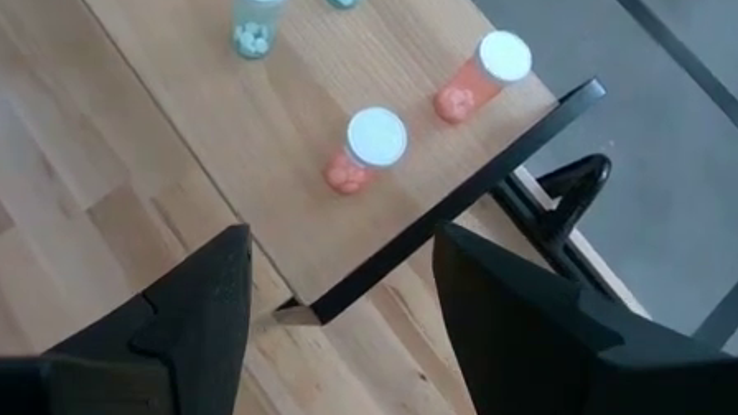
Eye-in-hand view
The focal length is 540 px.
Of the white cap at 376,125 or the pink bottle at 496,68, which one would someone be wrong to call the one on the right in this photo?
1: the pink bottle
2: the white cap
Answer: 2
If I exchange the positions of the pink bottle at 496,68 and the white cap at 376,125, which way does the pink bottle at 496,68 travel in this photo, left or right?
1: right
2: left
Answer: 2
